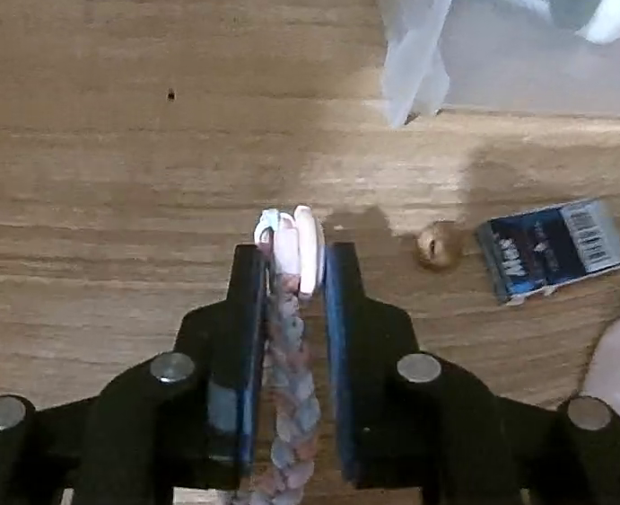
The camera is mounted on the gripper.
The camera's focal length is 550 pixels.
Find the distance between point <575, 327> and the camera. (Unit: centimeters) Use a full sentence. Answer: The depth of point <575, 327> is 15.8 cm.
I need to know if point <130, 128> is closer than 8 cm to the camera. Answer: No
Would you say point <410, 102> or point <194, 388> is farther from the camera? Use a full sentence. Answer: Of the pair point <410, 102> and point <194, 388>, the one farther out is point <410, 102>.
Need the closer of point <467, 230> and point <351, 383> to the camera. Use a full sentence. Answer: Looking at point <467, 230> and point <351, 383>, the camera sits closer to point <351, 383>.
